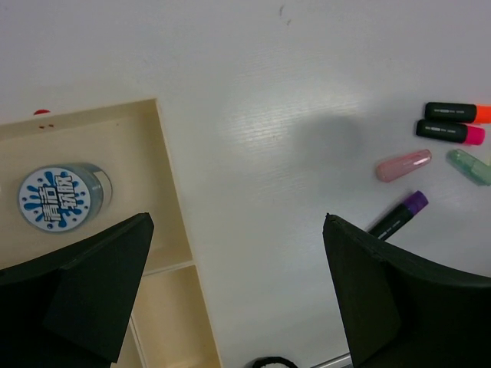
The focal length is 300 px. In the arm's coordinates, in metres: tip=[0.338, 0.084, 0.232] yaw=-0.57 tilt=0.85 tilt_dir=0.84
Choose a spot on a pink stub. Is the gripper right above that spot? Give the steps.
Pink stub: at (396, 168)
Going straight down, the gripper lands at: (209, 192)
Offset right in the image ≈ 0.254 m
Offset up in the image ≈ 0.030 m
Image right, in the arm's axes = (cos(yaw), sin(yaw)) = (cos(-0.57), sin(-0.57)) = (0.842, -0.540)
Image up, in the arm's axes = (-sin(yaw), cos(yaw)) = (0.540, 0.842)
Move = offset right × image right + offset up × image up = 0.254 × (0.842, -0.540) + 0.030 × (0.540, 0.842) = (0.230, -0.112) m
Target = tip + move = (0.338, 0.084) + (0.230, -0.112) = (0.568, -0.028) m
Distance to move = √(0.230² + (-0.112)²) = 0.256 m
Lined up (within 0.02 m)? 0.256 ≥ 0.02, so no
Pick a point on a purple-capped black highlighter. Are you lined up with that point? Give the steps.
Purple-capped black highlighter: at (400, 216)
Going straight down, the gripper lands at: (209, 192)
Offset right in the image ≈ 0.262 m
Offset up in the image ≈ -0.038 m
Image right, in the arm's axes = (cos(yaw), sin(yaw)) = (cos(-0.57), sin(-0.57)) = (0.842, -0.540)
Image up, in the arm's axes = (-sin(yaw), cos(yaw)) = (0.540, 0.842)
Move = offset right × image right + offset up × image up = 0.262 × (0.842, -0.540) + (-0.038) × (0.540, 0.842) = (0.200, -0.173) m
Target = tip + move = (0.338, 0.084) + (0.200, -0.173) = (0.538, -0.089) m
Distance to move = √(0.200² + (-0.173)²) = 0.264 m
Lined up (within 0.02 m)? 0.264 ≥ 0.02, so no
